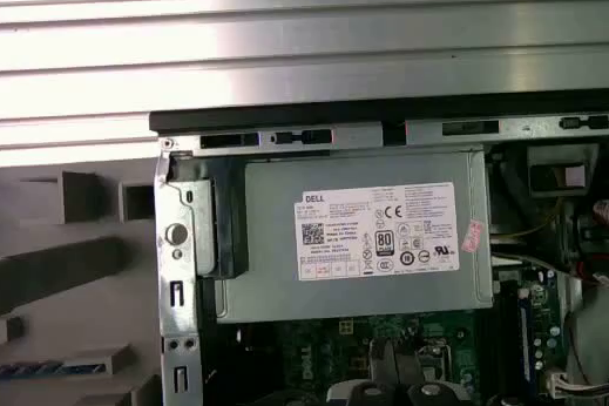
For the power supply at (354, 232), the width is 78 mm.
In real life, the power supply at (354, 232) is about 116 mm long.
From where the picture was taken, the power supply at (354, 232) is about 224 mm away.
